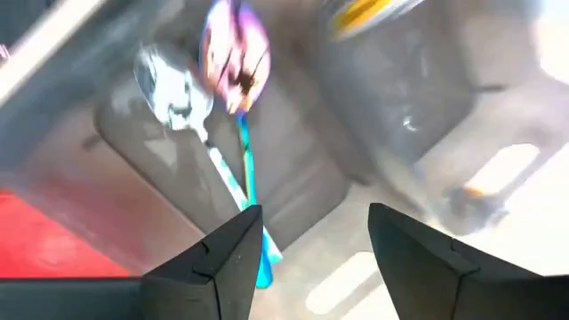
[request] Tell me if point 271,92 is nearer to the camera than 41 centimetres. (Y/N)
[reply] Y
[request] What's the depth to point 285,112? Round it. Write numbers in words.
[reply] twenty-two centimetres
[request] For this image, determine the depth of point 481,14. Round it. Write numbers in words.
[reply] twenty-three centimetres
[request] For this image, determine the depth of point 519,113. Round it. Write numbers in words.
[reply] twenty-eight centimetres
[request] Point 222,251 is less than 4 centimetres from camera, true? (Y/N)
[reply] N
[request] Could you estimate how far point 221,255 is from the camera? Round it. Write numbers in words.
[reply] seven centimetres
